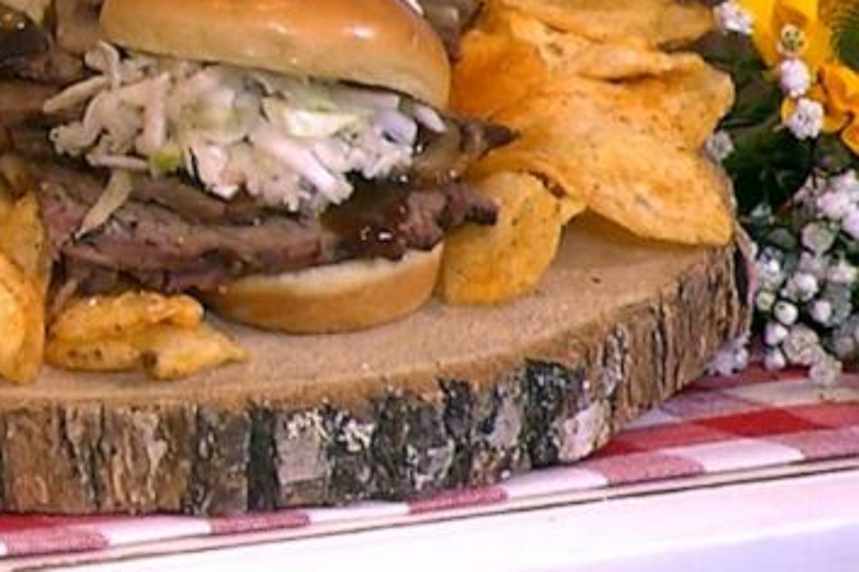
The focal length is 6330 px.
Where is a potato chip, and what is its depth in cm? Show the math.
Pixel: (624, 178)
Opposite edges: (496, 149), (731, 214)
Span in pixels = √((731 − 496)² + (214 − 149)²) = 244 px
True span ≈ 5.9 cm
Depth = focal length × true span / span in pixels = 6330 × 5.9 / 244 = 153.1 cm
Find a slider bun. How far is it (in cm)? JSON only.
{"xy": [277, 20], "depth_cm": 144.0}
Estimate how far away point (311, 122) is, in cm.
145.6
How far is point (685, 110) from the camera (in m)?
1.568
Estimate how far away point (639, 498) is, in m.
1.467
